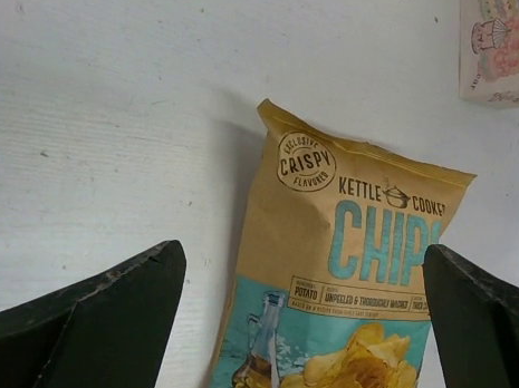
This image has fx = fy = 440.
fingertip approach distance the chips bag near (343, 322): 45 millimeters
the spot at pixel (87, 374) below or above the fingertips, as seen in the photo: below
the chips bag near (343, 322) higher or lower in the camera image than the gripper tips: lower
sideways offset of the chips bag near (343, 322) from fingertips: 23 millimeters right
